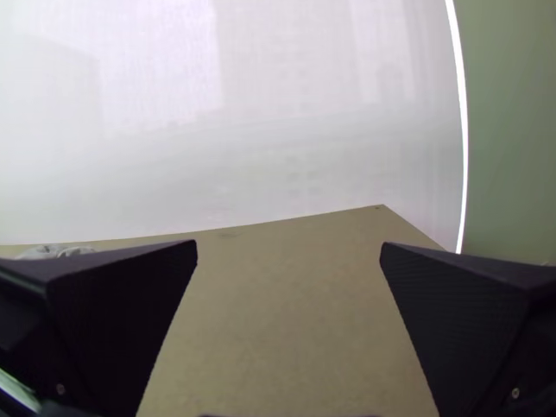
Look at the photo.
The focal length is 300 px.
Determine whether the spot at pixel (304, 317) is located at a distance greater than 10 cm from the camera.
Yes.
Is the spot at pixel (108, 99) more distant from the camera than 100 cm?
No.
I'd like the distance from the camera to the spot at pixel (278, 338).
27.1 cm.
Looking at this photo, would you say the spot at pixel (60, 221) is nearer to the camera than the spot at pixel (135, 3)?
No.
